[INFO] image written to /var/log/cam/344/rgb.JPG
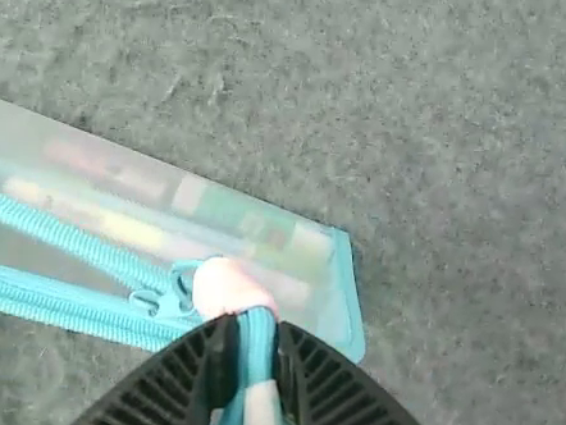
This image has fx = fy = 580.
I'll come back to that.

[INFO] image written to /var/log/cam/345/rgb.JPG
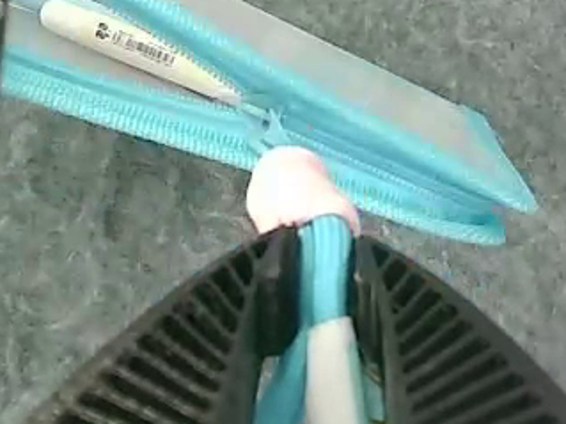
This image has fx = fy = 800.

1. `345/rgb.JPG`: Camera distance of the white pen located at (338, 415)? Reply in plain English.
From the lens, the white pen located at (338, 415) is about 11.3cm away.
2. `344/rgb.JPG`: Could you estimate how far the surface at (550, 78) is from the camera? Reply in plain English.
The range from the camera to the surface at (550, 78) is 35.5cm.
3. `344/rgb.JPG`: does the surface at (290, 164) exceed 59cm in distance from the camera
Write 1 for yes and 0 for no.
0
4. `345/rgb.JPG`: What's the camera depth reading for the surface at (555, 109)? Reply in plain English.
The photo places the surface at (555, 109) at a depth of 32.1cm.
